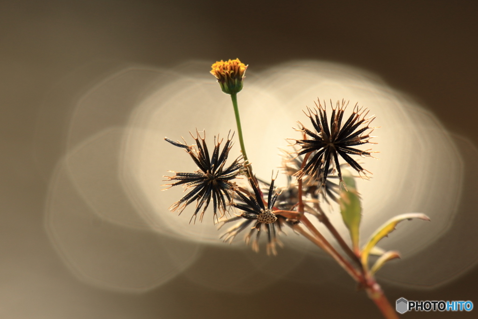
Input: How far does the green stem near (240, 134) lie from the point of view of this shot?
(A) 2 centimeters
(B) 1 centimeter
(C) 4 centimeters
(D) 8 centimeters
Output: (D) 8 centimeters
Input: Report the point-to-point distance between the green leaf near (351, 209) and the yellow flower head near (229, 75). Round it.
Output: 4 centimeters
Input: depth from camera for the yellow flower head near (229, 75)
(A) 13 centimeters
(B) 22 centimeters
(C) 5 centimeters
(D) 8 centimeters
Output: (D) 8 centimeters
